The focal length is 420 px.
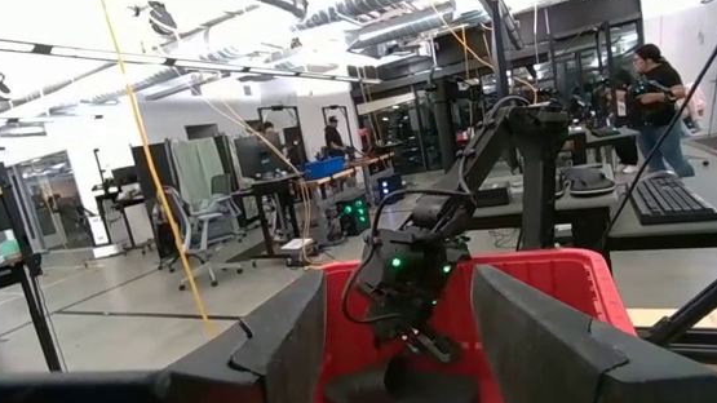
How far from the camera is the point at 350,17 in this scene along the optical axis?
486.9 cm

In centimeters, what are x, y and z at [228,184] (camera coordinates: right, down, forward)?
(-180.5, -24.0, 577.8)

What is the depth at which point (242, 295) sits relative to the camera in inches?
152.67

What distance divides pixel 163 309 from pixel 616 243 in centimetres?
383.2

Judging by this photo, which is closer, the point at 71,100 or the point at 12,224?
the point at 12,224

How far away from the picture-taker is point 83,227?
19.678 ft

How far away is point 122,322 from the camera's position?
370.2 centimetres

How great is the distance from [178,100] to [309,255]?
10.249 feet

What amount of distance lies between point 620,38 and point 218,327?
5.325 meters

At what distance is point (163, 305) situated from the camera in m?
3.954

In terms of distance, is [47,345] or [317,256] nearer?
[47,345]

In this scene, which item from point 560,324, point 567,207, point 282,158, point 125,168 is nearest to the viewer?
point 560,324

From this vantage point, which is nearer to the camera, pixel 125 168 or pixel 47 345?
pixel 47 345

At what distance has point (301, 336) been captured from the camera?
0.077 metres

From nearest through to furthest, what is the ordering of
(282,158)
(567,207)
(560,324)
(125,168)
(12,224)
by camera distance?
(560,324)
(567,207)
(12,224)
(282,158)
(125,168)

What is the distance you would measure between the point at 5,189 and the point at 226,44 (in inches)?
130.08

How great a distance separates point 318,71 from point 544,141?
220.43 inches

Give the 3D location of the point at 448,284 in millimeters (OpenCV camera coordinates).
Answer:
(130, 120, 598)

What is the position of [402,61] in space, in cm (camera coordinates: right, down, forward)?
(62.0, -198.1, 593.3)

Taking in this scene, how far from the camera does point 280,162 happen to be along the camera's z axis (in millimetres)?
4756

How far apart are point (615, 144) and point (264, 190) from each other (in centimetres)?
332.6

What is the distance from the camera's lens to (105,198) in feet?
19.748

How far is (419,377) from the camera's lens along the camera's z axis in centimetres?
60.9
